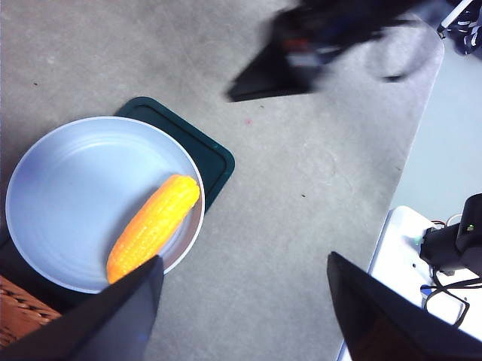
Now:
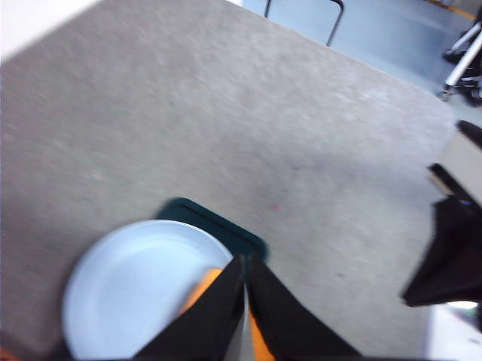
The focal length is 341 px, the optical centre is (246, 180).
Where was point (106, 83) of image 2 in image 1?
out of view
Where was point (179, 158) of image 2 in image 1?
[147, 53]
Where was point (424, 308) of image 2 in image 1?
[378, 234]
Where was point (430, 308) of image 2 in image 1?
[383, 235]
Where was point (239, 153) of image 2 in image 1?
[215, 57]
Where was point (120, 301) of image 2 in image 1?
[73, 196]
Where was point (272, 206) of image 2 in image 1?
[244, 120]
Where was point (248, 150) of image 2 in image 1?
[226, 56]
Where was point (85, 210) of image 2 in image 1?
[36, 97]
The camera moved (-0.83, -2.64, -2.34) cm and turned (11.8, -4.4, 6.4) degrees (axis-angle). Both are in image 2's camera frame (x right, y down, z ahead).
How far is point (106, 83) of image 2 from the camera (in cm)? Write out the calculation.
Same point in image 1: out of view, so can't triangulate
Depth ≈ 62.4 cm
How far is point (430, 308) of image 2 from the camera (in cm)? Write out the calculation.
Same point in image 1: (383, 235)
Lens distortion: small
Corrected for the turn = (383, 235) rotated by (-11.8, 4.4, -6.4) degrees = (433, 295)
Shift in y = 295 - 308 = -13 px
Pixels from centre = 295 - 180 = 115 px
Depth = (focal length * move down - pixels from centre * move ahead) / shift = (341 * (-2.64) - 115 * (-2.34)) / (-13) = (-900.24 - (-269.1)) / (-13) = -631.14 / (-13) = 48.5 cm
